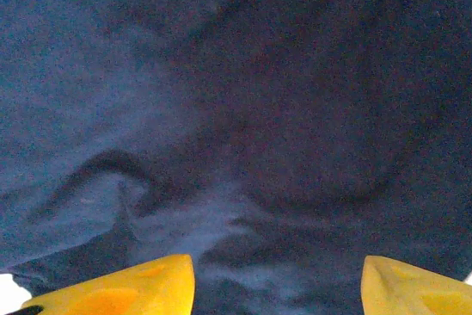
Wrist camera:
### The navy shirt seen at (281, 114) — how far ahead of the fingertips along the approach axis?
76 millimeters.

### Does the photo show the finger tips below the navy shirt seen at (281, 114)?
Yes.

